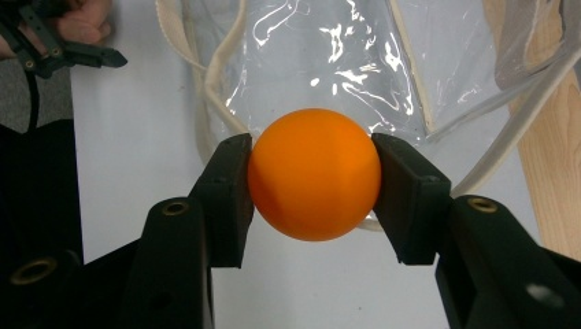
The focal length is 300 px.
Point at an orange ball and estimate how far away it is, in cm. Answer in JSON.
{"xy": [313, 165], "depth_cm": 8.8}
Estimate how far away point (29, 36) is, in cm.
24.7
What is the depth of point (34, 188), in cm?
44.7
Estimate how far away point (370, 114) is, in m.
0.34
